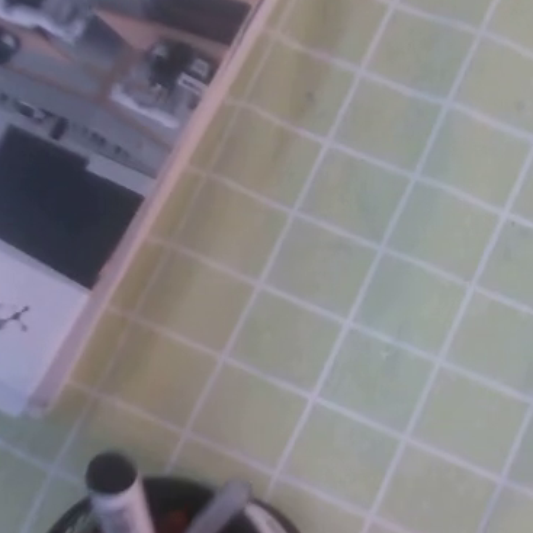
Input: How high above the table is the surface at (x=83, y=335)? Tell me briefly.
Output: Relative to the table, the height of the surface at (x=83, y=335) is 0.7 in.
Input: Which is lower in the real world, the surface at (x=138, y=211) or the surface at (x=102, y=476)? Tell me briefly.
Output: The one that's lower is the surface at (x=138, y=211).
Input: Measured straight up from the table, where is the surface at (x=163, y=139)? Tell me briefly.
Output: The surface at (x=163, y=139) is 1.1 in above the table.
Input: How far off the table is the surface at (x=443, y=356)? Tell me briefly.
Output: Measured up from the table, the surface at (x=443, y=356) is at 0.0 in.
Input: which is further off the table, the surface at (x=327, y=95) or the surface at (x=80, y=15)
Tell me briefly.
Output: Of the surface at (x=327, y=95) and the surface at (x=80, y=15), the surface at (x=80, y=15) is higher.
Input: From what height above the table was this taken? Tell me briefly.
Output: The lens's height over the table is 15.9 in.
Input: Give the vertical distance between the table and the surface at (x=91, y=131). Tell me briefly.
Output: Measured up from the table, the surface at (x=91, y=131) is at 1.1 in.
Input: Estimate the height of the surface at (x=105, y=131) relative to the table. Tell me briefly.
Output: The surface at (x=105, y=131) is 1.1 in above the table.
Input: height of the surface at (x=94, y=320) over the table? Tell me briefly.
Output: Relative to the table, the height of the surface at (x=94, y=320) is 0.6 in.
